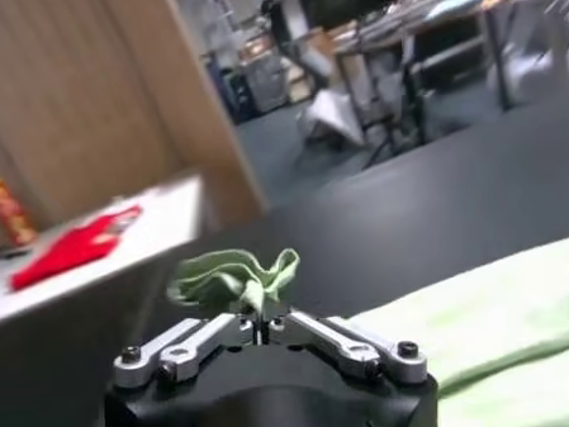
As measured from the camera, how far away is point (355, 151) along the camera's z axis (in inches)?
130.12

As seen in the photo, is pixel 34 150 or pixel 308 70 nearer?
pixel 34 150

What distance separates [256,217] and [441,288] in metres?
0.344

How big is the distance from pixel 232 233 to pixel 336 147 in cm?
307.0

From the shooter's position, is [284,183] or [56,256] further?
[284,183]

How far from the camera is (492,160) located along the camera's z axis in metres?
0.531

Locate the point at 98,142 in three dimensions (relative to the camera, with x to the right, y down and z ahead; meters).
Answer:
(-0.627, -0.239, 1.340)

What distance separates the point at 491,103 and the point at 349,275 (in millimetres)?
3136

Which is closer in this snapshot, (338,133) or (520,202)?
(520,202)

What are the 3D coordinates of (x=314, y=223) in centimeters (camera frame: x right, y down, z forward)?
(3.9, 1.3, 56.1)

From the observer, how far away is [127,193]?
1418mm

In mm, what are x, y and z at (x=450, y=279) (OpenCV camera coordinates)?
(138, 55, 367)

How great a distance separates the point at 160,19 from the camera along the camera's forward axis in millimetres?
952

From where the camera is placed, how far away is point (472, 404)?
0.259 m

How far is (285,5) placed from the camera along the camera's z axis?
2.857 m

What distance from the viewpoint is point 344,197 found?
1.963ft

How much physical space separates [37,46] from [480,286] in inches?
53.79

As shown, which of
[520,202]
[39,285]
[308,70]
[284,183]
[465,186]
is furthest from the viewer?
[308,70]

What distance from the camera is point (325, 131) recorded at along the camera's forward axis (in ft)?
12.220

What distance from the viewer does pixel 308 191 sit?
9.766 feet

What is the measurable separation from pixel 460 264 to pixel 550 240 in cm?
7.3

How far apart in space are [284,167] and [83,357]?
325.6cm

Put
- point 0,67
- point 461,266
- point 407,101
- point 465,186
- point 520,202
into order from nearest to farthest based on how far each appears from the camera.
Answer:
point 461,266 < point 520,202 < point 465,186 < point 0,67 < point 407,101
